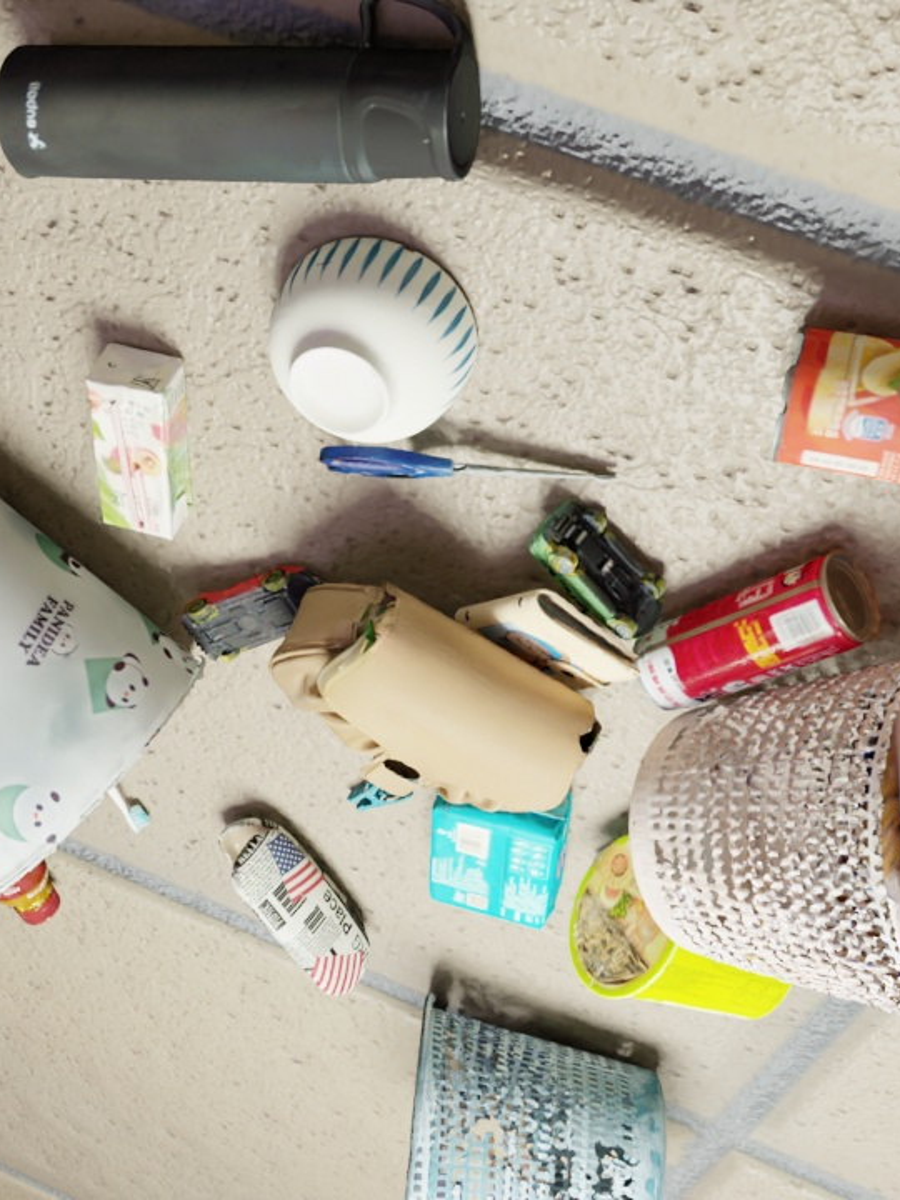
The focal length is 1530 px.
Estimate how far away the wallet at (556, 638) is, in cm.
93.3
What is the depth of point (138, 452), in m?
0.945
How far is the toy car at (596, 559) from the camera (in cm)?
89.4
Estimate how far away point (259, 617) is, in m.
1.022
